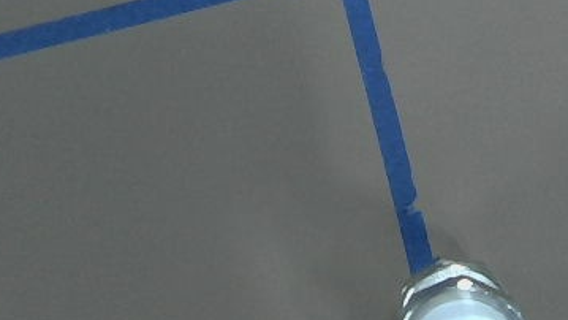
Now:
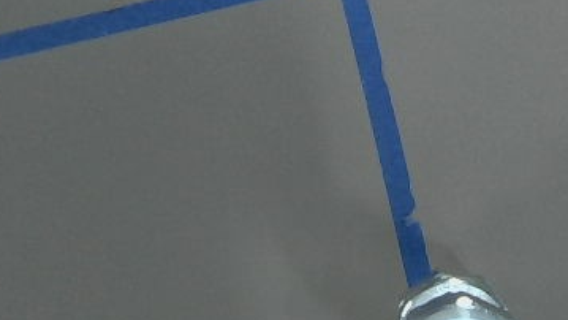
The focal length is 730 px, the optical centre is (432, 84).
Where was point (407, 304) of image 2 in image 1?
[409, 290]
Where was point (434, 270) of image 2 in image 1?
[435, 256]
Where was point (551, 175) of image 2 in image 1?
[550, 162]
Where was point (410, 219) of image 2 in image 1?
[412, 208]
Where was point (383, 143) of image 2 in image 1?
[384, 133]
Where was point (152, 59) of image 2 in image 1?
[154, 54]
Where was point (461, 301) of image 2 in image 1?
[461, 284]
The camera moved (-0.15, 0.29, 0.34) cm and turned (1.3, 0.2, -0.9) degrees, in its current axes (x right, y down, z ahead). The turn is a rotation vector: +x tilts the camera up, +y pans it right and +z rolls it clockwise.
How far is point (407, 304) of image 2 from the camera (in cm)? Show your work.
In image 1: (409, 290)
Lens distortion: small
Corrected for the turn = (409, 290) rotated by (-1.3, -0.2, 0.9) degrees = (403, 308)
Disparity in x = 403 - 407 = -4 px, too small to triangulate
Depth by eye ≈ 25.2 cm
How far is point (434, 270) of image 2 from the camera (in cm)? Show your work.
In image 1: (435, 256)
Lens distortion: small
Corrected for the turn = (435, 256) rotated by (-1.3, -0.2, 0.9) degrees = (430, 274)
Disparity in x = 430 - 434 = -4 px, too small to triangulate
Depth by eye ≈ 28.6 cm
